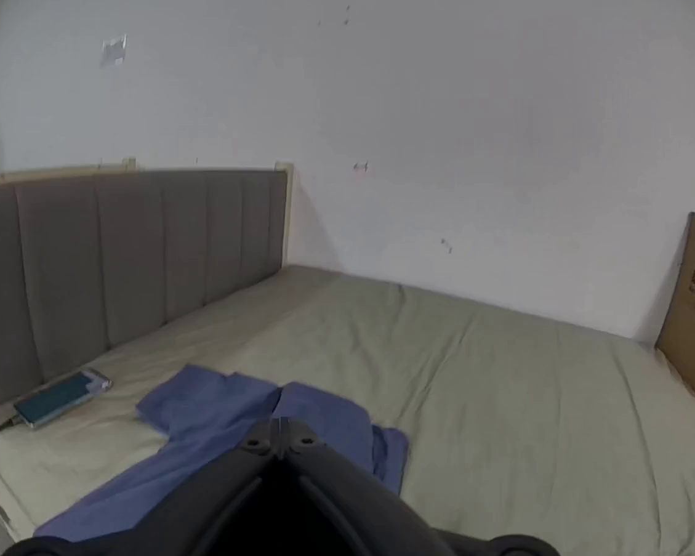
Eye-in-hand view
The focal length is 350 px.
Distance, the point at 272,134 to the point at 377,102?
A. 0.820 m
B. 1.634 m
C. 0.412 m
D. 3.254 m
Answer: C
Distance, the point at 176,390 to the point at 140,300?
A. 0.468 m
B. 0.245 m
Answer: B
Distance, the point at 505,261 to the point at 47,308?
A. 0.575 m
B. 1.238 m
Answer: B
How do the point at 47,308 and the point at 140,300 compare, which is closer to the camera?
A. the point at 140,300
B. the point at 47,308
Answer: B
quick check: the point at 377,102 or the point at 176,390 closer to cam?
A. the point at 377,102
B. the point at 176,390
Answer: B
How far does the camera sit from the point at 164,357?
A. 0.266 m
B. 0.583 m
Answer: B
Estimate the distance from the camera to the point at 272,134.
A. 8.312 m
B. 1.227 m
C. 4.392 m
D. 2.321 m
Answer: B
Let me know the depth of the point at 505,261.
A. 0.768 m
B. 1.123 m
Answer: B
